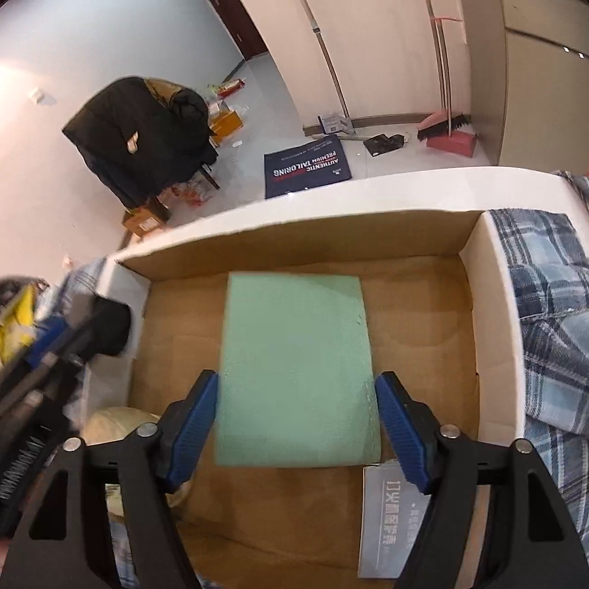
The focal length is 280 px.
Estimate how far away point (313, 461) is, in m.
0.105
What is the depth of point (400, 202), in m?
0.172
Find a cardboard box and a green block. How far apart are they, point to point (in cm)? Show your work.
Cardboard box: at (418, 240), depth ~ 12.7 cm
Green block: at (297, 401), depth ~ 11.7 cm
Offset across the image ~ 9.6 cm
Depth offset = 12.7 - 11.7 = 1.0 cm
Total distance = sqrt(offset across the image**2 + depth offset**2) = sqrt(9.6**2 + 1.0**2) = 9.7 cm
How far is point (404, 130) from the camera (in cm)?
116.4
